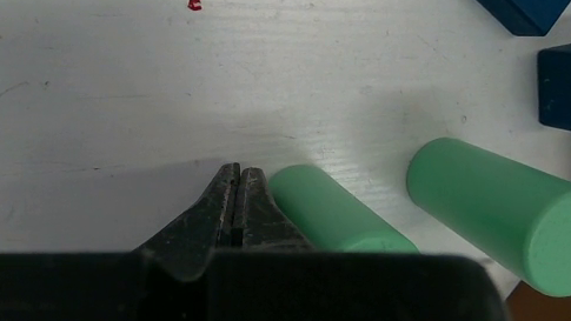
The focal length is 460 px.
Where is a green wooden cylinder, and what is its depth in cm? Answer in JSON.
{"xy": [546, 227], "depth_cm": 11.3}
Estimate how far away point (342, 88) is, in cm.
15.9
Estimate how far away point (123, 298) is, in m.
0.04
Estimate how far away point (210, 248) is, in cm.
8.2
